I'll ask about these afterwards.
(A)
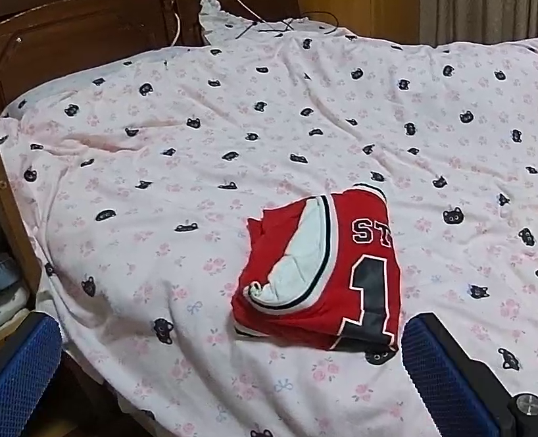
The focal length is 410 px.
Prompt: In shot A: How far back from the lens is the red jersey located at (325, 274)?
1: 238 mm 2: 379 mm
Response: 2

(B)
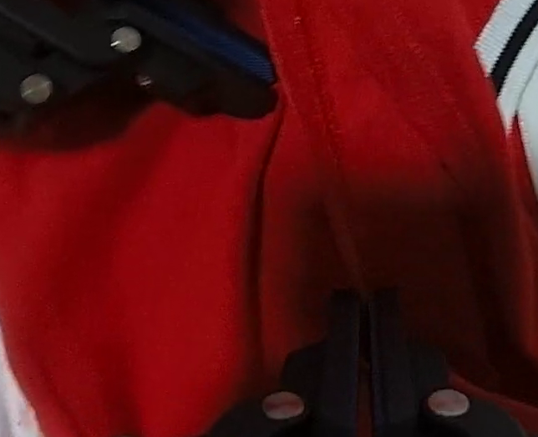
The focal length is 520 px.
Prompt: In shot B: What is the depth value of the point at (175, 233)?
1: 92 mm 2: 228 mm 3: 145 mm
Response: 3

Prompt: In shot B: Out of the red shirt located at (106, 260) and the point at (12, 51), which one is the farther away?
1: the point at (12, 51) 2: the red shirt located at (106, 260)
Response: 2

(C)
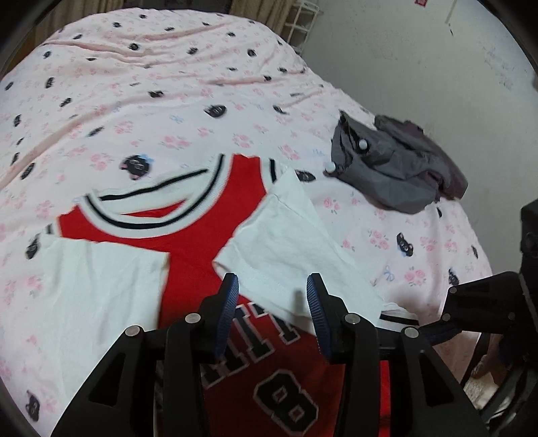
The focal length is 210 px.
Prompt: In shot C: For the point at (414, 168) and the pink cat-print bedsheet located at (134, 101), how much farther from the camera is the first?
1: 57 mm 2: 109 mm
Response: 1

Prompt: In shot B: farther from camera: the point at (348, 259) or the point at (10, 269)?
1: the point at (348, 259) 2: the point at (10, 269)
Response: 2

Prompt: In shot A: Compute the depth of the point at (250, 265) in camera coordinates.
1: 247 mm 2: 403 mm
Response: 2

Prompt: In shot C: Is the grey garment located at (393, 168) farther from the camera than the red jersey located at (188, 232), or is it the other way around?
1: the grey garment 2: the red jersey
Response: 1

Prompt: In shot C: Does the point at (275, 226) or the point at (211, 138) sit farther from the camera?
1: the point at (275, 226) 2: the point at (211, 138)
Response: 2

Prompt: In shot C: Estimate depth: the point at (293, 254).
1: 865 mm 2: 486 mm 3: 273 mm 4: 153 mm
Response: 4

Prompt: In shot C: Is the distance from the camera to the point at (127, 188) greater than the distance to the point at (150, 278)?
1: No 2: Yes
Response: 2

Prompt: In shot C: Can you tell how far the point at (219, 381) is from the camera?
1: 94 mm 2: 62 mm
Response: 1

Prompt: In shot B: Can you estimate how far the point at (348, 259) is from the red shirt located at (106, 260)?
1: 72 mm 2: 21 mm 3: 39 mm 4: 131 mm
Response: 1

